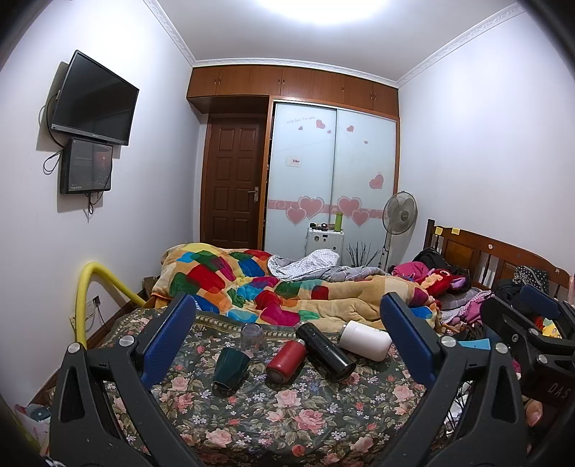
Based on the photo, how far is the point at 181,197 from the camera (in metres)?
2.43

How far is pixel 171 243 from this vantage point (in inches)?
89.08

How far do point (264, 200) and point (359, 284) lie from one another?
1587mm

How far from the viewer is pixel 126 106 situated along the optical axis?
992 mm

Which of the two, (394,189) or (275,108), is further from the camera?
(394,189)

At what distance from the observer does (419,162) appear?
73.32 inches

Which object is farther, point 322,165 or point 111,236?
point 322,165

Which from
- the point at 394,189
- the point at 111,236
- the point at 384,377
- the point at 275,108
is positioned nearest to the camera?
the point at 384,377

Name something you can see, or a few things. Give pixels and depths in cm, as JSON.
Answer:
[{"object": "dark green cup", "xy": [230, 366], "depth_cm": 39.6}, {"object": "floral tablecloth", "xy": [288, 413], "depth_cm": 33.0}]

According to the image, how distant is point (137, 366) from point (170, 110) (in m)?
2.40

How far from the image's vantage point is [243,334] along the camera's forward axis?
0.48 meters

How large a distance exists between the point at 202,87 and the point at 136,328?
252.6cm

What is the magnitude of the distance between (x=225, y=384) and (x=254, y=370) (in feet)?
0.33

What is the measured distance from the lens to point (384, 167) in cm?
231.7

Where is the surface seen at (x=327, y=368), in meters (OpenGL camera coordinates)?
(0.091, -0.313, -0.434)

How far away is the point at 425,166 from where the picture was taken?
1.76 metres

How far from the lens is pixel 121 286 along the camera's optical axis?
116.9 cm

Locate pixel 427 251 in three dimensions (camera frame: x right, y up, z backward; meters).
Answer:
(1.081, -0.155, -1.474)
